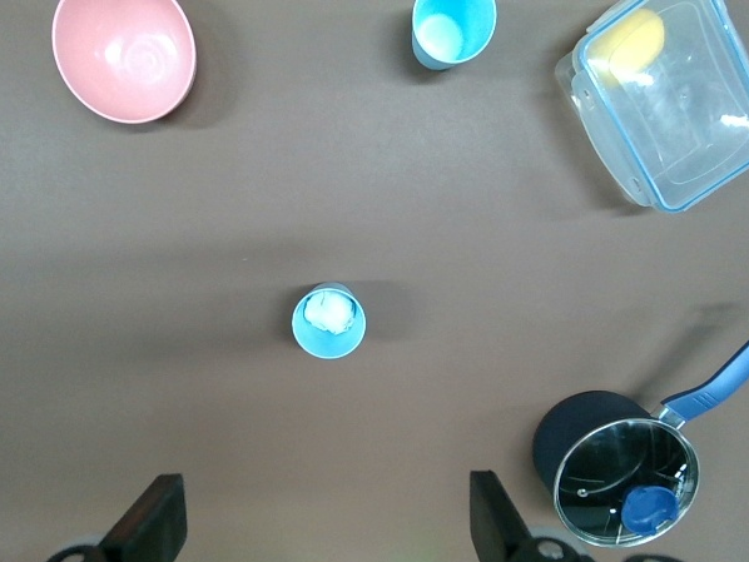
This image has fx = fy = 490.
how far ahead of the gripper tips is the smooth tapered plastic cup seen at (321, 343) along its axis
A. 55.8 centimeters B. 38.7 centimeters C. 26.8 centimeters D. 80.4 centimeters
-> B. 38.7 centimeters
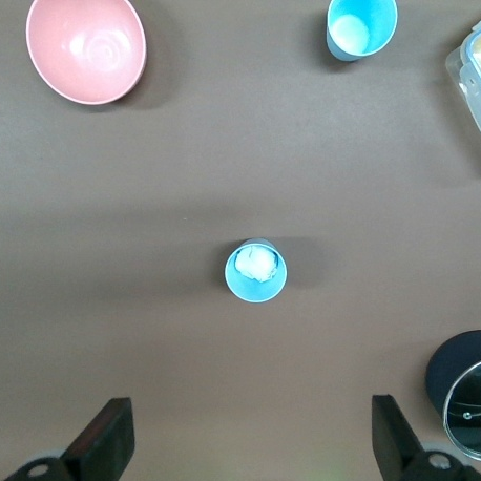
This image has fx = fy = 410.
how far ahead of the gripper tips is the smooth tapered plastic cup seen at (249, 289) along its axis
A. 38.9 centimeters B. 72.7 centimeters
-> A. 38.9 centimeters
